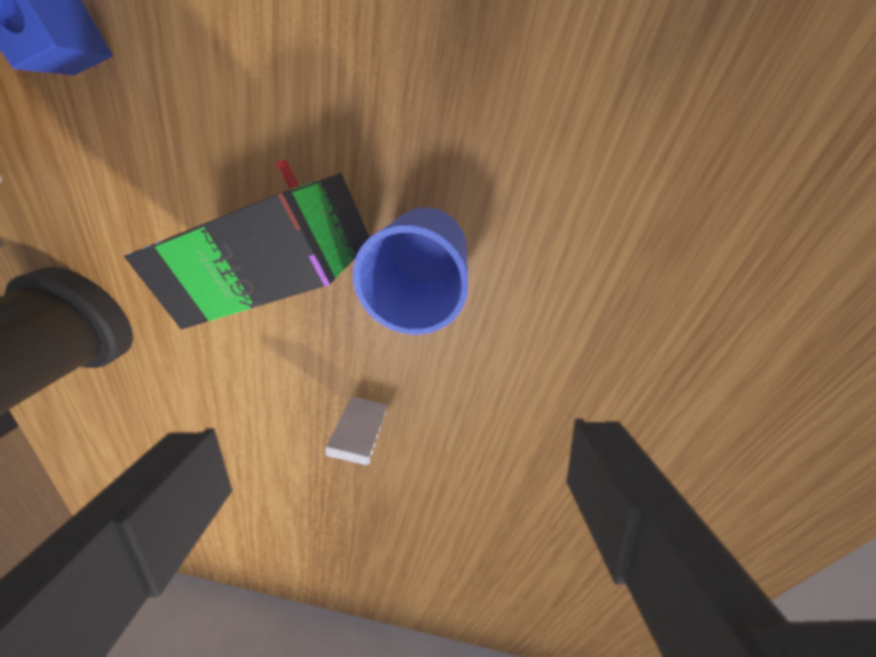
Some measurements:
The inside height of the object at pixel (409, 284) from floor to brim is 6.0 centimeters.
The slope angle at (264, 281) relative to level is 0°.
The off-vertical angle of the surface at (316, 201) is 0°.
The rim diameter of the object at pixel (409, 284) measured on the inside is 5.5 centimeters.
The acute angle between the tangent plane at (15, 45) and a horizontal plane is 0°.
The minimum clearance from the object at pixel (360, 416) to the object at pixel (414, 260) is 12.0 centimeters.
